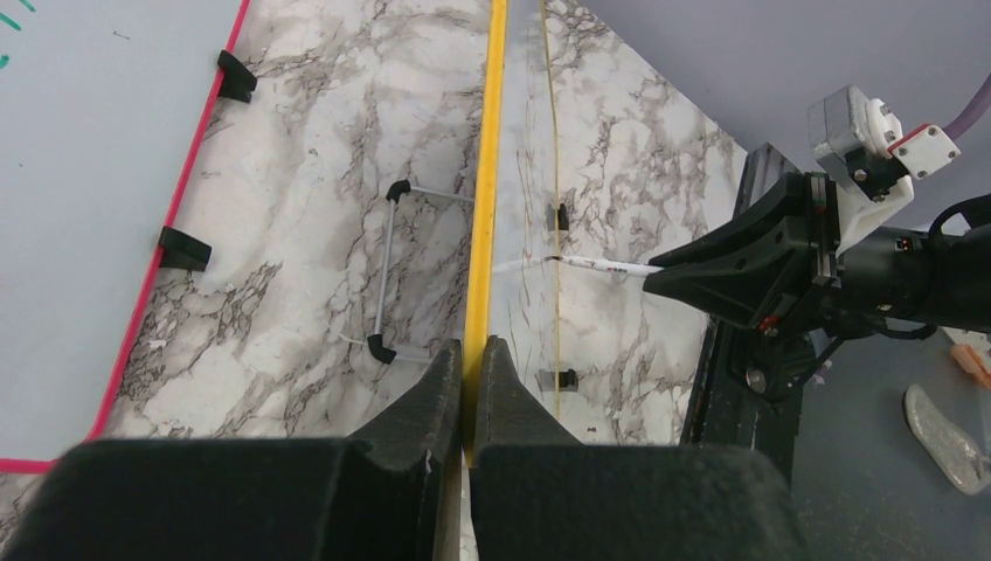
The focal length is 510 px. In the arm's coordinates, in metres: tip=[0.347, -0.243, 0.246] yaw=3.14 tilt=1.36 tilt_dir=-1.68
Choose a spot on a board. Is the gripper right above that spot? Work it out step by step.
Board: at (108, 67)
Spot straight below the gripper: (338, 455)
Gap right in the picture ~ -0.166 m
Gap up in the picture ~ 0.186 m
Picture right, in the arm's axes = (cos(yaw), sin(yaw)) = (cos(3.14), sin(3.14)) = (-1.000, 0.002)
Picture up, in the arm's axes = (-sin(yaw), cos(yaw)) = (-0.002, -1.000)
Move = gap right * picture right + gap up * picture up = -0.166 * (-1.000, 0.002) + 0.186 * (-0.002, -1.000) = (0.166, -0.186) m
Goal = tip + move = (0.347, -0.243) + (0.166, -0.186) = (0.513, -0.429) m
Distance to move = sqrt(0.166**2 + (-0.186)**2) = 0.249 m
Lined up (within 0.02 m)? 0.249 >= 0.02, so no
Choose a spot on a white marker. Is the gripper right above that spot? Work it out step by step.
White marker: at (635, 269)
Spot straight below the gripper: (338, 455)
Gap right in the picture ~ 0.185 m
Gap up in the picture ~ 0.133 m
Picture right, in the arm's axes = (cos(yaw), sin(yaw)) = (cos(3.14), sin(3.14)) = (-1.000, 0.002)
Picture up, in the arm's axes = (-sin(yaw), cos(yaw)) = (-0.002, -1.000)
Move = gap right * picture right + gap up * picture up = 0.185 * (-1.000, 0.002) + 0.133 * (-0.002, -1.000) = (-0.185, -0.133) m
Goal = tip + move = (0.347, -0.243) + (-0.185, -0.133) = (0.162, -0.376) m
Distance to move = sqrt((-0.185)**2 + (-0.133)**2) = 0.228 m
Lined up (within 0.02 m)? 0.228 >= 0.02, so no
